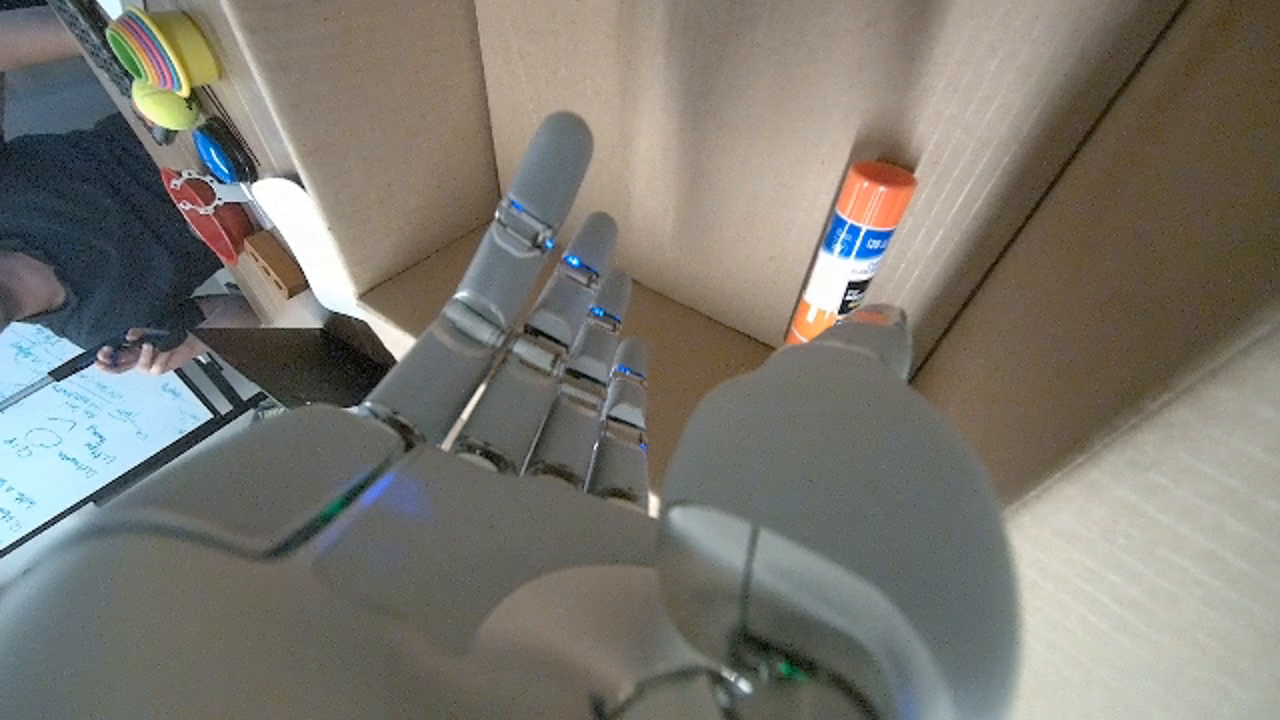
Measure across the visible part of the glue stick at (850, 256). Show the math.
Actual size ~ 2.7 cm
Edge pixels: (820, 244), (877, 267)
Apparent size = sqrt((877 - 820)**2 + (267 - 244)**2) = 61 px
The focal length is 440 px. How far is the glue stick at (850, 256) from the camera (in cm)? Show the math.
Depth = focal length * actual size / apparent size = 440 * 2.7 / 61 = 19.5 cm
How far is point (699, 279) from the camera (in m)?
0.282
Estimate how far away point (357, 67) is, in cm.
22.0
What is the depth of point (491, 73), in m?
0.277
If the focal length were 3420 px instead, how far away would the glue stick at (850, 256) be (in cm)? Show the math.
Depth = focal length * actual size / apparent size = 3420 * 2.7 / 61 = 151.4 cm
